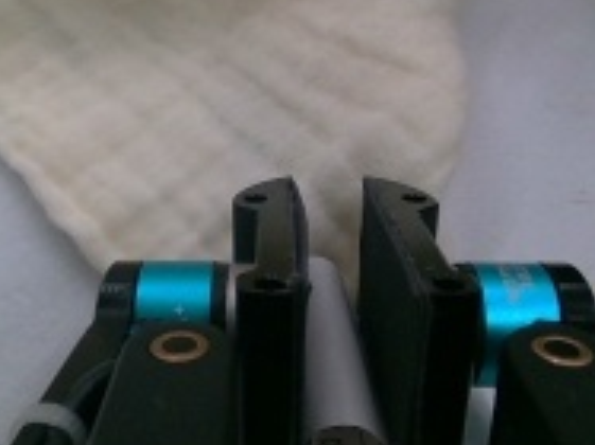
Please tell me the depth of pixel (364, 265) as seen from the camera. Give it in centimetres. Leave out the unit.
9.2

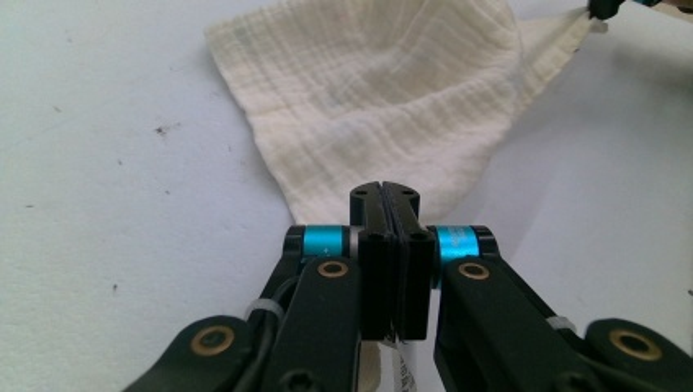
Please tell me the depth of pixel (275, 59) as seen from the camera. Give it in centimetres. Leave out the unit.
22.1

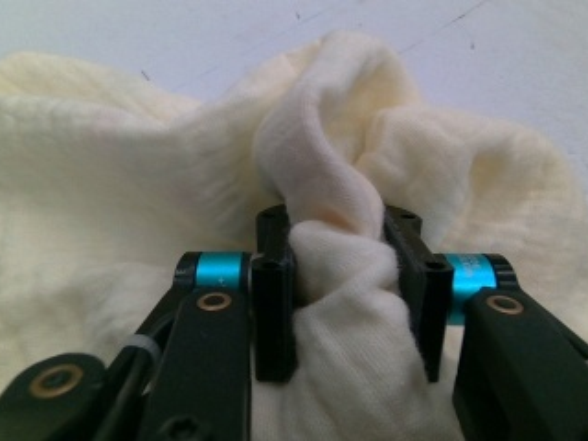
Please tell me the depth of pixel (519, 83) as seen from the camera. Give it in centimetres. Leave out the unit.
15.2

